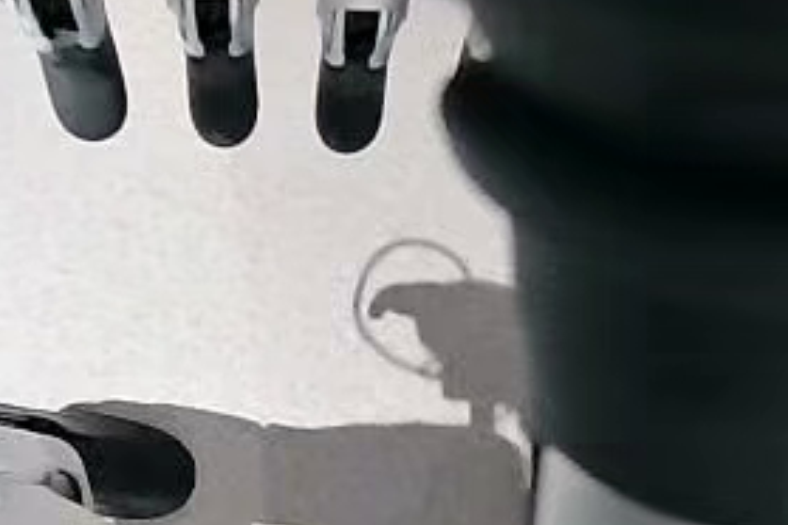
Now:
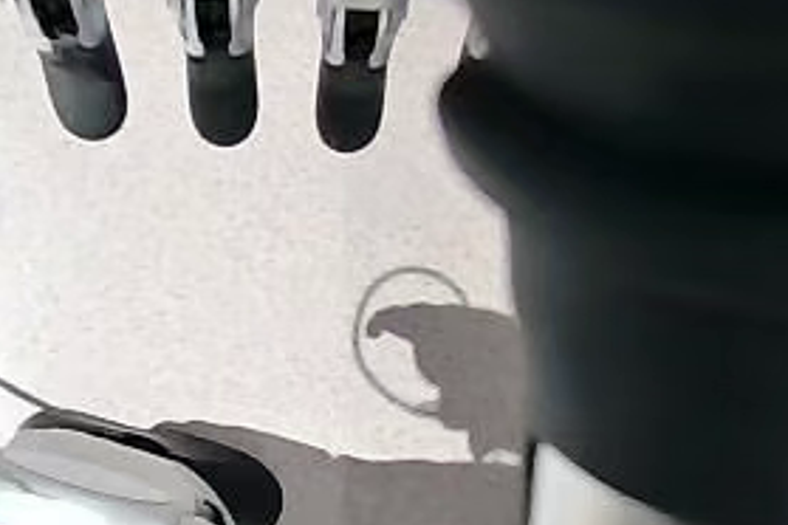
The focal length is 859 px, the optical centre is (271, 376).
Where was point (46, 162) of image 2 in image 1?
out of view
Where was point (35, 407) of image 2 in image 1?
out of view
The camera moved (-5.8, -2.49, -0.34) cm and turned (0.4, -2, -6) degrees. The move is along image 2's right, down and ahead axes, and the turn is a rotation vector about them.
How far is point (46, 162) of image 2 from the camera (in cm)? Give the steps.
Match in image 1: out of view, so can't triangulate
Estimated depth ≈ 64.7 cm
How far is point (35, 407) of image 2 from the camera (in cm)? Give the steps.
Match in image 1: out of view, so can't triangulate
Estimated depth ≈ 62.9 cm
